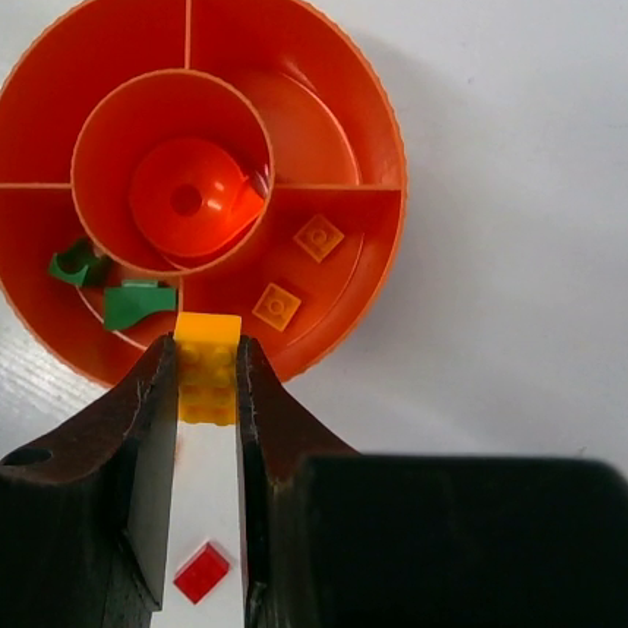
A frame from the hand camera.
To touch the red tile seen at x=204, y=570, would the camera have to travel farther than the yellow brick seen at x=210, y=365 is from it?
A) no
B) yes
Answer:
B
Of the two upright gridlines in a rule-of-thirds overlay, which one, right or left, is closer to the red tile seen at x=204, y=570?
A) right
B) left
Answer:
B
